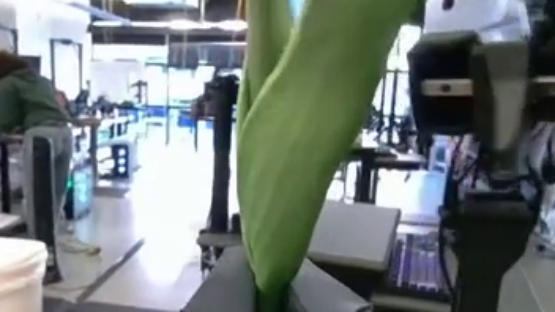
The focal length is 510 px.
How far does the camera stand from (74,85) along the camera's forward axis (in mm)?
5347

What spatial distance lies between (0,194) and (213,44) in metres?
2.652

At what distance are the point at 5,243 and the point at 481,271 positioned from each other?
6.940 feet

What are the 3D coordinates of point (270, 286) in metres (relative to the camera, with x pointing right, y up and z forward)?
(-0.001, -0.022, 0.086)

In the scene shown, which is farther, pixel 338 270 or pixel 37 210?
pixel 37 210

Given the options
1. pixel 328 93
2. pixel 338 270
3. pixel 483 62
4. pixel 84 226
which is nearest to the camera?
pixel 328 93

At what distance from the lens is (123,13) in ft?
17.968

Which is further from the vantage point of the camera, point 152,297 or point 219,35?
point 219,35

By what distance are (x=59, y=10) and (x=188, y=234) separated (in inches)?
115.46

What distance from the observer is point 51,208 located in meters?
3.291

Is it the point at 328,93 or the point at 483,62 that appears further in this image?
the point at 483,62

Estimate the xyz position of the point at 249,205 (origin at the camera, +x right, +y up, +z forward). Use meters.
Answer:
(-0.005, -0.009, 0.087)

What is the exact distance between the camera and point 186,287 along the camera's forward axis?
327.3 centimetres

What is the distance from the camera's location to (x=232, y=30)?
17.960 feet

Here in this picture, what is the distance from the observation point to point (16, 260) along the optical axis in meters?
1.992

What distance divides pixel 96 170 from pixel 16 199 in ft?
4.572

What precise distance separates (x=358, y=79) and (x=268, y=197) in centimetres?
2.4

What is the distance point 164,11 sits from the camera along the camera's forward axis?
18.266ft

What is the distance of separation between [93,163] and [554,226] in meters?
4.299

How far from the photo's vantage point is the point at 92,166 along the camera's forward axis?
5.129 m

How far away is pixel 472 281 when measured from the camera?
578 millimetres

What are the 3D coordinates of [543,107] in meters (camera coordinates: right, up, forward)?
(0.144, 0.026, 0.301)

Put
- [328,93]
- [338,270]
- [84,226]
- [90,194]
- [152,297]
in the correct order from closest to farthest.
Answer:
1. [328,93]
2. [338,270]
3. [152,297]
4. [84,226]
5. [90,194]
